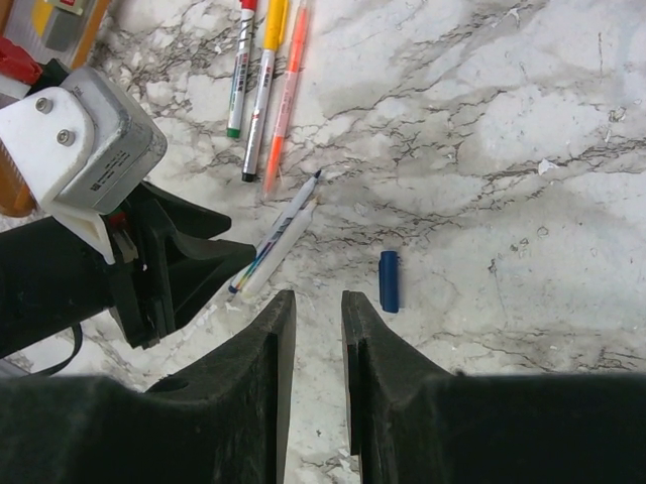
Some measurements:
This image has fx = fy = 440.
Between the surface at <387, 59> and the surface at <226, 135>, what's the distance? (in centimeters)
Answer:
15.5 cm.
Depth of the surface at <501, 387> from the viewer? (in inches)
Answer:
1.3 in.
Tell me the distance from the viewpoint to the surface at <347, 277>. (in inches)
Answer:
12.8 in.
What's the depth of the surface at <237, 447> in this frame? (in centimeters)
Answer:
6.0 cm.
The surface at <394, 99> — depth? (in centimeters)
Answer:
29.3 cm.
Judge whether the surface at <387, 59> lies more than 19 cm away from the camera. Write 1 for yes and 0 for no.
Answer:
1
